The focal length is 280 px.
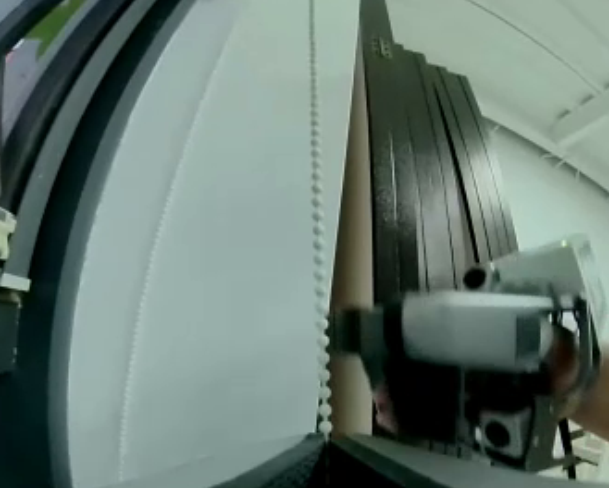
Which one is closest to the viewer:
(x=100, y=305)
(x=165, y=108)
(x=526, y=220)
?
(x=100, y=305)

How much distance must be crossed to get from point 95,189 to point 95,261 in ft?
0.231

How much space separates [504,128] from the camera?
73.18 inches

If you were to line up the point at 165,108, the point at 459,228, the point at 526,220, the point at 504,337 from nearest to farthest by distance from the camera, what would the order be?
the point at 504,337, the point at 165,108, the point at 459,228, the point at 526,220

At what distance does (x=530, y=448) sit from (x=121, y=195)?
15.08 inches

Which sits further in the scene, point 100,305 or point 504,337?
point 100,305

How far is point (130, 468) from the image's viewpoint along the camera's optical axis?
7.15 inches

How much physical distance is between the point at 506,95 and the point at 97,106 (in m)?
2.433

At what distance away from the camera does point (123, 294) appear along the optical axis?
0.766 feet

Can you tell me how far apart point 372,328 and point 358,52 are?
0.493 meters

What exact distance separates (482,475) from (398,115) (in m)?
0.450

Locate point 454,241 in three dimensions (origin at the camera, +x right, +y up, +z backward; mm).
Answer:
(281, 13, -491)

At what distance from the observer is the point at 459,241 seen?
49.3cm

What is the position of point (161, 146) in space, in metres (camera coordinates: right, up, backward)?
(-0.149, 0.107, -0.281)

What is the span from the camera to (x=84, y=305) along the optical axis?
22.4 centimetres

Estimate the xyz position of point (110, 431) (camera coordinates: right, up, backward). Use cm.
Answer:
(-18.5, -16.4, -19.2)

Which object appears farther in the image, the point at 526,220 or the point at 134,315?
the point at 526,220

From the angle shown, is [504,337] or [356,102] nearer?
[504,337]

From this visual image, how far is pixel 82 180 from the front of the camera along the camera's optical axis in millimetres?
228

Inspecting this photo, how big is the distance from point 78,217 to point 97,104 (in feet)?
0.405

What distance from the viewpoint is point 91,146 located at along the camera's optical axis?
0.238 meters

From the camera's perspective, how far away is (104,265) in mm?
239

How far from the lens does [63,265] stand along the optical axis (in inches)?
8.12
